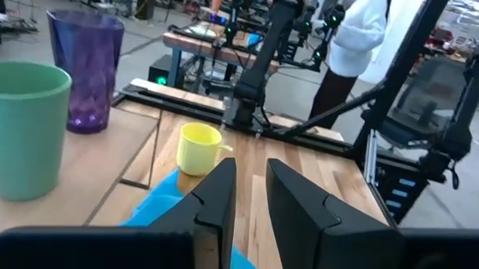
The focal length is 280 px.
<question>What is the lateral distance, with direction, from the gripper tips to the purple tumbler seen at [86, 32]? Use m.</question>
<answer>left: 0.179 m</answer>
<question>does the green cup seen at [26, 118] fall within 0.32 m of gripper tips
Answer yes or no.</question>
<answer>yes</answer>
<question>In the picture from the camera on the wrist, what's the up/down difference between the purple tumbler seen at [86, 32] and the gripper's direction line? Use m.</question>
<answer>up: 0.046 m</answer>
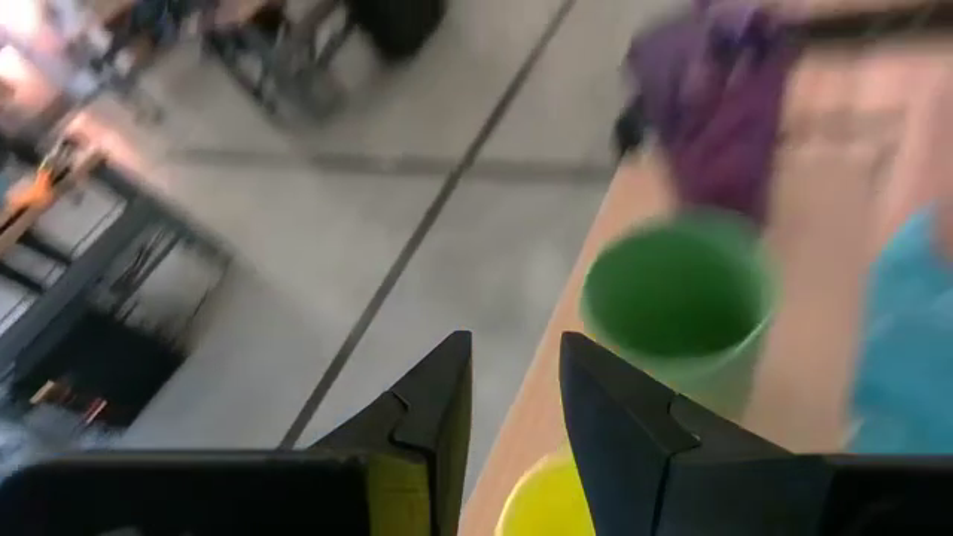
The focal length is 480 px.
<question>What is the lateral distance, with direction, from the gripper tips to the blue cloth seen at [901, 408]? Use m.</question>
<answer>right: 0.315 m</answer>
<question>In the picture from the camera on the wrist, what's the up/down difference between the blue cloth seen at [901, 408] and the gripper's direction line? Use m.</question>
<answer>down: 0.170 m</answer>
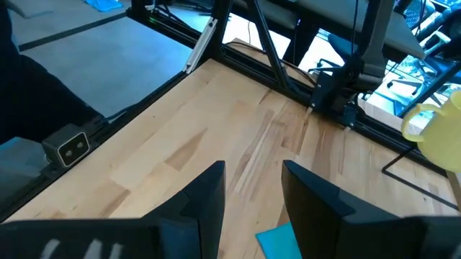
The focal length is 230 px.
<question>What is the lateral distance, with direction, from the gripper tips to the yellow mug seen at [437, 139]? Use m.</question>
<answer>right: 0.259 m</answer>
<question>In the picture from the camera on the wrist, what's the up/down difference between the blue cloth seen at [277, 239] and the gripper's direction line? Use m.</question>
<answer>down: 0.230 m</answer>
